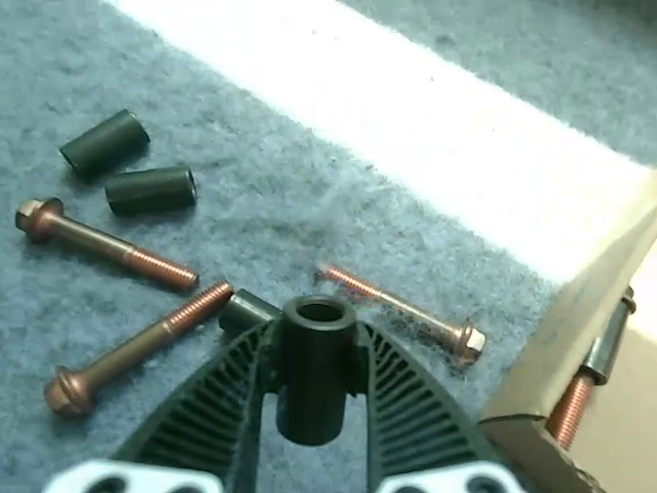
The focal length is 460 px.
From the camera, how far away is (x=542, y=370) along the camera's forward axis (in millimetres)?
158

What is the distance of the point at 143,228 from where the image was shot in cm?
20.3

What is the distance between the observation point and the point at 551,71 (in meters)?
0.267

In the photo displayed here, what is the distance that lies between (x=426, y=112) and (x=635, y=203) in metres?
0.109

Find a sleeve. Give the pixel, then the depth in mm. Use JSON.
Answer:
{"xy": [311, 389], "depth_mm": 115}

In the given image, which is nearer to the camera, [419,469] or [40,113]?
[419,469]

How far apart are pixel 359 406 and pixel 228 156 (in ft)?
0.421

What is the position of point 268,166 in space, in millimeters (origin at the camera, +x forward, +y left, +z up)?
(222, 35, 38)

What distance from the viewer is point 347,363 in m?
0.116

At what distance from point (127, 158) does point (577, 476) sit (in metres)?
0.215

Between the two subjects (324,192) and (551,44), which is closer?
(324,192)

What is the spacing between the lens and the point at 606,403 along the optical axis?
7.58 inches

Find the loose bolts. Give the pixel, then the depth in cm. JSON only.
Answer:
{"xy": [124, 366], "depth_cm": 17.3}

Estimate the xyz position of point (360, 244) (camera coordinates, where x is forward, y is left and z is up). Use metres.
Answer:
(0.211, -0.009, 0.001)

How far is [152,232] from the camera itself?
203 millimetres

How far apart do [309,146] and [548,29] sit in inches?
6.75

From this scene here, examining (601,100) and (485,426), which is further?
(601,100)

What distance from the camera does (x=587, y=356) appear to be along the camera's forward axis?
0.183 metres

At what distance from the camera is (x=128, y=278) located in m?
0.193
